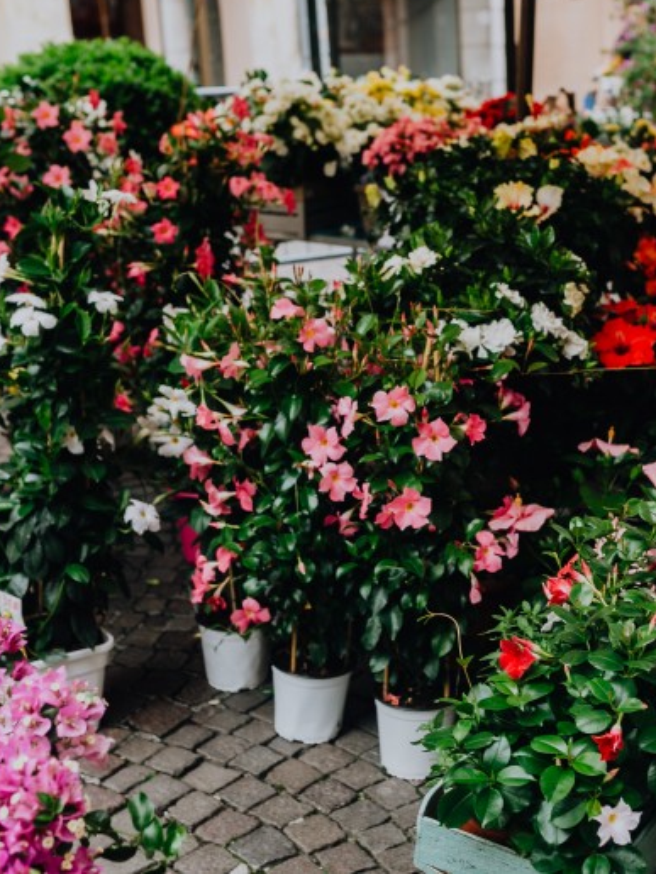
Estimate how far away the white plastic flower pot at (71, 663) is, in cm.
335.9
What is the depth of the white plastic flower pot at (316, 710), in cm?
324.2
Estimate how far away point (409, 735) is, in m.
3.055
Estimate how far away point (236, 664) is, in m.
3.523
